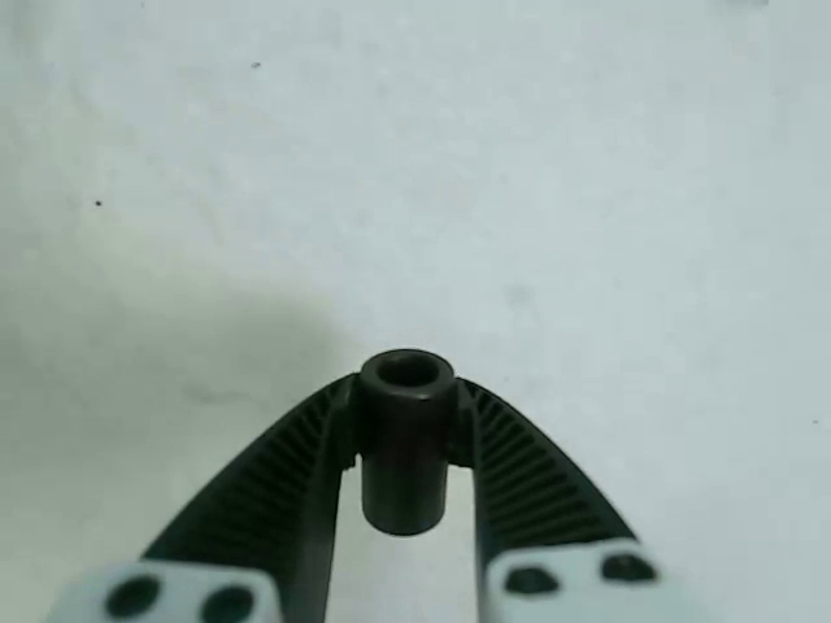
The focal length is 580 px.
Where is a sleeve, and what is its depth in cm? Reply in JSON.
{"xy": [404, 454], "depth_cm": 11.6}
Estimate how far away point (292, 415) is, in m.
0.110
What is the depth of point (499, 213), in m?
0.157
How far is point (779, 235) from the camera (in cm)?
17.6
